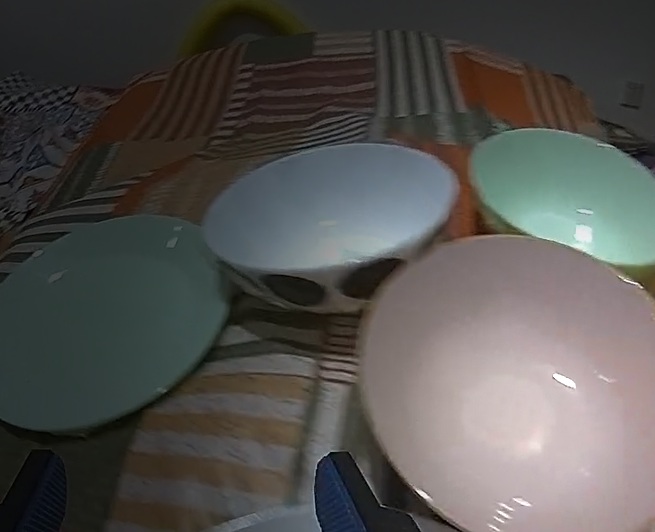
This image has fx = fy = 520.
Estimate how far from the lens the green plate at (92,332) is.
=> Around 31.1 centimetres.
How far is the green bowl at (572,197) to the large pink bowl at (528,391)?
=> About 16.5 centimetres apart.
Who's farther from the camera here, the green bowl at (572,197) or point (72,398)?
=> The green bowl at (572,197) is further.
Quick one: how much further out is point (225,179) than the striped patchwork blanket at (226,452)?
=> 19.6 centimetres.
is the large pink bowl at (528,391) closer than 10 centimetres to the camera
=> no
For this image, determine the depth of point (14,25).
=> That's 133.9 centimetres.
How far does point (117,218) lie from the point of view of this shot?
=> 40.0 centimetres from the camera.
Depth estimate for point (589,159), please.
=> Estimated at 34.4 centimetres.
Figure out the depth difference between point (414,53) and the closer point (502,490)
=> 49.0 centimetres, approximately.
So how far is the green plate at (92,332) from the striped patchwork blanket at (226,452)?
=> Just about 14.2 centimetres.
